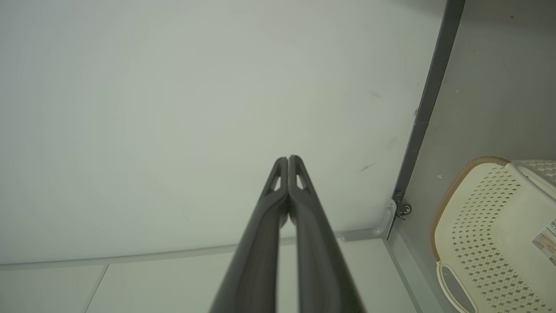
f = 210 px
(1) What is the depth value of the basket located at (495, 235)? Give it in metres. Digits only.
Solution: 0.435
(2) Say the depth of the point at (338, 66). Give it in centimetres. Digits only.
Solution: 50.7
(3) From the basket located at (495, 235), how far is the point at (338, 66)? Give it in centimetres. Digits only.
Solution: 50.3
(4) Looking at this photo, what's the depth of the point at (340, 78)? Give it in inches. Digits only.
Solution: 20.7
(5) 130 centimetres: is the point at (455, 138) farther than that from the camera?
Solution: no
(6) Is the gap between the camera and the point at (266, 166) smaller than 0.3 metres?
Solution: no
